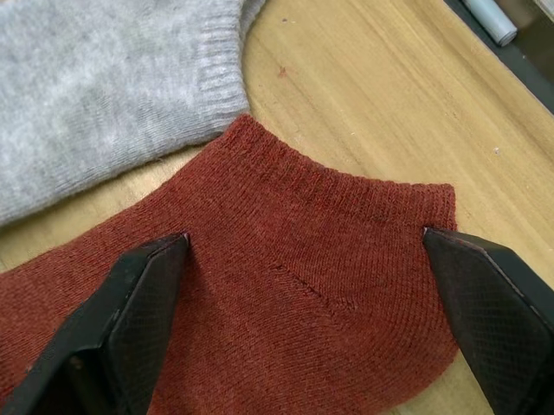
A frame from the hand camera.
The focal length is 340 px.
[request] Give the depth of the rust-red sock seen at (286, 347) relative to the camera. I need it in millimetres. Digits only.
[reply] 94
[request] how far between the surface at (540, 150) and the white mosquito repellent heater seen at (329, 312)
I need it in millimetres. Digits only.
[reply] White mosquito repellent heater not visible.
